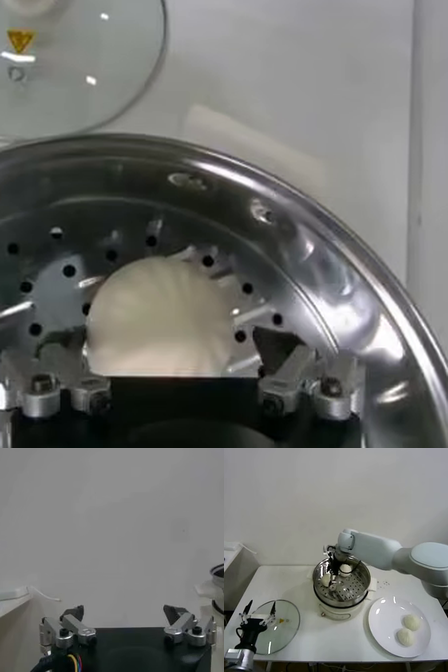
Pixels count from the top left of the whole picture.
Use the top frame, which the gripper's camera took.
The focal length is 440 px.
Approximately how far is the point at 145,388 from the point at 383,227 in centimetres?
38.9

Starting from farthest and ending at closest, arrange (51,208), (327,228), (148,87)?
(148,87)
(51,208)
(327,228)

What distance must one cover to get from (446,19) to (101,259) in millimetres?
542

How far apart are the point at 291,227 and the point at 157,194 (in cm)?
7.4

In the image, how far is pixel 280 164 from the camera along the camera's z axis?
46.9 centimetres

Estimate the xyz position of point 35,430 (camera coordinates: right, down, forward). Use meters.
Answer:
(-0.061, 0.067, 0.132)

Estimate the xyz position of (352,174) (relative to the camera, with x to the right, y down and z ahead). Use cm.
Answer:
(13.3, -5.2, 49.3)

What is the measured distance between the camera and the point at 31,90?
399 mm

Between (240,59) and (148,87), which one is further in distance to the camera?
(240,59)

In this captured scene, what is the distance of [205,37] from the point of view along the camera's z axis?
48.0 cm

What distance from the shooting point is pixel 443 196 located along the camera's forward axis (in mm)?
501

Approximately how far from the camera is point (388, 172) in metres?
0.507

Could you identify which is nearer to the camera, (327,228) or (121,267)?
(327,228)

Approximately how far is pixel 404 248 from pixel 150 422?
1.334 feet

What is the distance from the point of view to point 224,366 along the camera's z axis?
0.755ft

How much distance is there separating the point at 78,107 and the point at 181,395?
1.100 ft

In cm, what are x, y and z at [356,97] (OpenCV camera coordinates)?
(14.5, -14.2, 52.2)

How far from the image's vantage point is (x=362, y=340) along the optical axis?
228 millimetres

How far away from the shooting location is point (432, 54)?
22.13 inches

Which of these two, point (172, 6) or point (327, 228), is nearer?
point (327, 228)

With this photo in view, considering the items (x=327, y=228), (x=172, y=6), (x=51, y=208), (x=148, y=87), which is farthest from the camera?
(x=172, y=6)

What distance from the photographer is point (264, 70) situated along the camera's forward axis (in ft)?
1.614

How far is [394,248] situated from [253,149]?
17.7 centimetres
